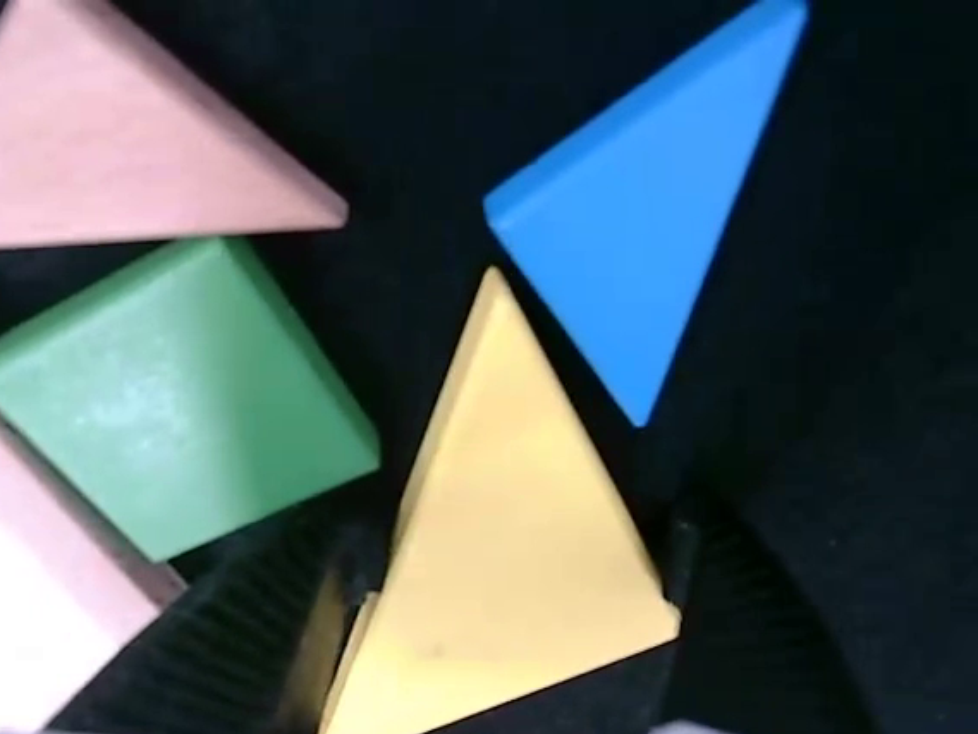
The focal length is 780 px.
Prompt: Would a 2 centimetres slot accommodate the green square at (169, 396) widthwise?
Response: nope

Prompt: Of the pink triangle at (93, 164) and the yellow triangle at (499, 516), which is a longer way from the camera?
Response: yellow triangle

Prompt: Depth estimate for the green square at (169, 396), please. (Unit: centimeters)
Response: 8.8

